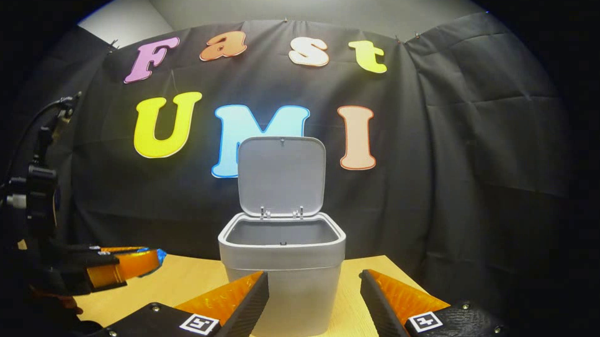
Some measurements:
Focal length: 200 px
What is the true 3D distance from the spot at (181, 222) to the spot at (218, 81)?
Answer:
624 mm
Checking: how far is the spot at (218, 81) from my camera right now?
Answer:
664 mm
Quick one: the spot at (193, 285) or the spot at (181, 222), which is farther out from the camera?
Answer:
The spot at (181, 222)
does the spot at (462, 138) exceed 1000 mm in distance from the camera
Answer:
No
What is the Euclidean distance between the spot at (193, 285) and the spot at (239, 116)?
Answer:
645 mm
The spot at (343, 80) is how far from the camera?
Answer:
750 mm
